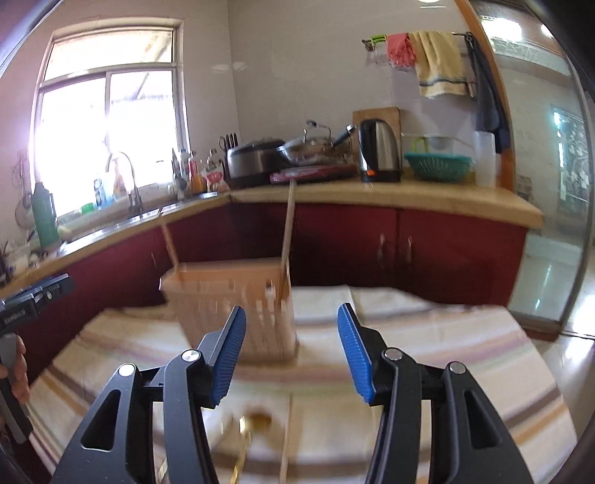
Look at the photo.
How far away from the viewer does the surface at column 134, row 276 sit? A rough figure will do. Reply in plain English.
The depth of the surface at column 134, row 276 is 673 mm.
I'd like to know which is nearer the camera: the gold spoon at column 253, row 428 or the surface at column 404, row 260. Reply in plain English.
Comparing the gold spoon at column 253, row 428 with the surface at column 404, row 260, the nearer to the camera is the gold spoon at column 253, row 428.
I'm wondering how far the surface at column 141, row 216 is from the gold spoon at column 253, row 428. A rough figure will do. Reply in plain English.
distance from the gold spoon at column 253, row 428 to the surface at column 141, row 216 is roughly 936 mm
Between the surface at column 167, row 326 and the surface at column 141, row 216, which is at greater depth? Reply in plain English.
Between the surface at column 141, row 216 and the surface at column 167, row 326, the one that lies farther from the camera is the surface at column 141, row 216.
depth from camera for the surface at column 249, row 343
A rough figure will do. Reply in plain English.
The surface at column 249, row 343 is at a depth of 297 mm.
What depth would a depth sensor at the camera report for the surface at column 162, row 248? A rough figure will do. Reply in plain English.
The surface at column 162, row 248 is at a depth of 753 mm.
What's the depth of the surface at column 371, row 368 in this frame? A rough figure will do. Reply in plain English.
The camera sees the surface at column 371, row 368 at a depth of 71 mm.
